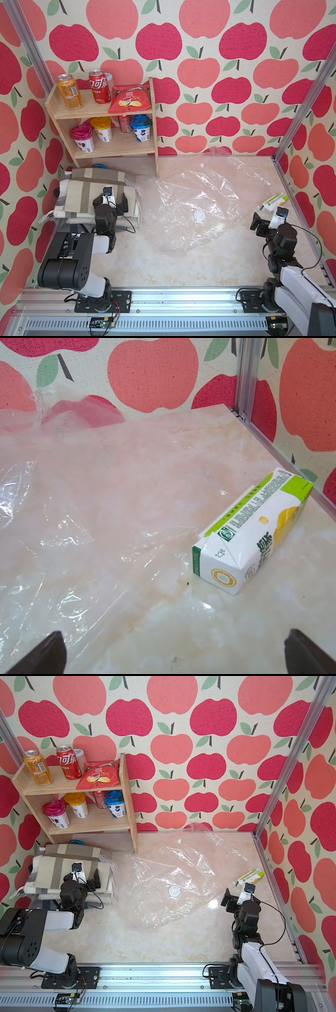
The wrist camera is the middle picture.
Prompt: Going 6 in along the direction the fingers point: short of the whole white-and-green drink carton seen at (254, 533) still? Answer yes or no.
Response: no

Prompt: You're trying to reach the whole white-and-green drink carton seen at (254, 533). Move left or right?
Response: right

